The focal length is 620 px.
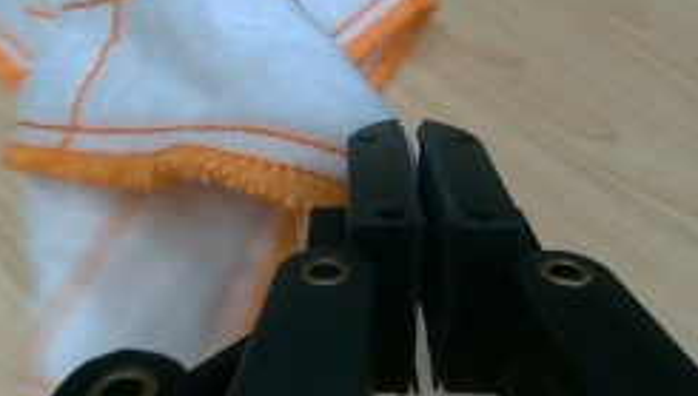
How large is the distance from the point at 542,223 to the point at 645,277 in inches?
1.33

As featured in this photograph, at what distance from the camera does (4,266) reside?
159mm

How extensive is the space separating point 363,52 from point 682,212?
0.12 m

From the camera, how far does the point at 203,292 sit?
158mm

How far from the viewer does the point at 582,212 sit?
197 millimetres

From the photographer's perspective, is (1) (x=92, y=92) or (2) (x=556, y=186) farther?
(2) (x=556, y=186)

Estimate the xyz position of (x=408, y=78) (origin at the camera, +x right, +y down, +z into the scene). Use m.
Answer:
(0.021, -0.042, 0.213)

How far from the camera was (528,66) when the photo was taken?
22.6 centimetres

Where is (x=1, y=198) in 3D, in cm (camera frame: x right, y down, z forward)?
(-9.5, 0.0, 16.8)

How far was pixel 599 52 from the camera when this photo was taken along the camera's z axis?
23.6cm

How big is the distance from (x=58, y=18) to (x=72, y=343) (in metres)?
0.10

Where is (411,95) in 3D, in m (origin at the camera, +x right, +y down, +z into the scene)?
(0.021, -0.035, 0.209)

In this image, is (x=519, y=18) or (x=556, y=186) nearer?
(x=556, y=186)

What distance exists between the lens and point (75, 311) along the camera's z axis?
0.15 m

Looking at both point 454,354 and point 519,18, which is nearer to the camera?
point 454,354

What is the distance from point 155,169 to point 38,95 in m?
0.06

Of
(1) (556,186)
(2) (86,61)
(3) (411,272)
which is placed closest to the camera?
(3) (411,272)

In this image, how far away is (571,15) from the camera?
24.4 centimetres

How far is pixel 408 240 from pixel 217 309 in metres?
0.09

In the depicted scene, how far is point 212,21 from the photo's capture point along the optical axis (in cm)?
15.7

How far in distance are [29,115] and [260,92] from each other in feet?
0.24

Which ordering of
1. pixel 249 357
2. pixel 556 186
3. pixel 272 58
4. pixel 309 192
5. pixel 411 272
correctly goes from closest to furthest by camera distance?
pixel 249 357, pixel 411 272, pixel 309 192, pixel 272 58, pixel 556 186

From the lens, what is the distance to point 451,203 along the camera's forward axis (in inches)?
3.31
